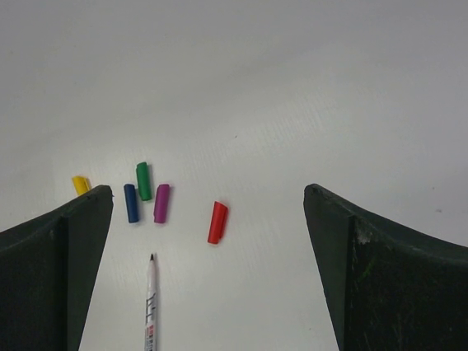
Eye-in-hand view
When the red cap @ [219, 214] and the dark blue cap @ [130, 192] are slid together sideways, which edge of the red cap @ [219, 214] makes contact, right or left? Left
Would shoving the dark blue cap @ [130, 192] rightward bring it closer to the middle of the picture? Yes
